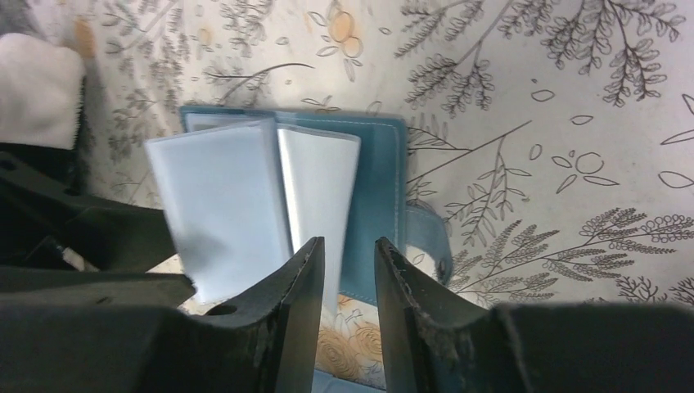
How far are you from the snap strap? Measure from the fingertips. Answer in cm. Leave out the unit.
Answer:
4.5
